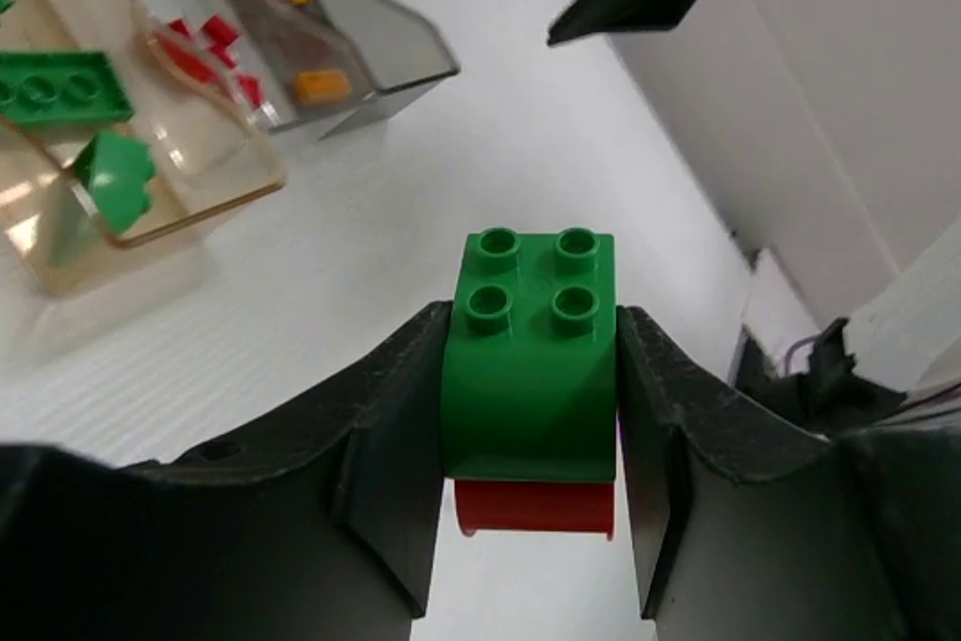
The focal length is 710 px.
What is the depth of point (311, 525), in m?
0.07
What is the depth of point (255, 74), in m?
0.39
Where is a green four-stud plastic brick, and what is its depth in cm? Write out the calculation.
Location: (528, 340)
Edges: (444, 355), (615, 355)
Apparent span = 615 − 444 = 171 px
True span ≈ 3.1 cm
Depth = focal length × true span / apparent span = 710 × 3.1 / 171 = 12.9 cm
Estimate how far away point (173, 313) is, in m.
0.30
